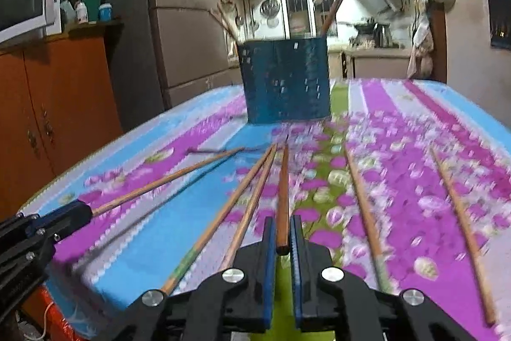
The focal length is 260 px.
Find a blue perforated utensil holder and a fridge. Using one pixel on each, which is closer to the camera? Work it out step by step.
Blue perforated utensil holder: at (287, 78), depth ≈ 39.5 cm
Fridge: at (180, 10), depth ≈ 94.9 cm
Depths: 39.5 < 94.9
Closer to the camera: blue perforated utensil holder
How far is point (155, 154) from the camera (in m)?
0.38
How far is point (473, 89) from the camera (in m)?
1.28
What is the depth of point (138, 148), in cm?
42.0
